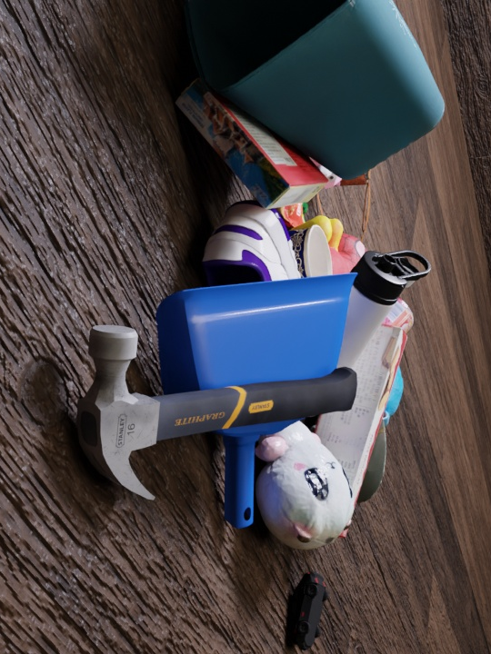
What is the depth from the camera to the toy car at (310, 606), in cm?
102.2
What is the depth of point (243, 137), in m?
0.87
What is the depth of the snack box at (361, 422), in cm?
105.8
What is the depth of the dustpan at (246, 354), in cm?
82.2
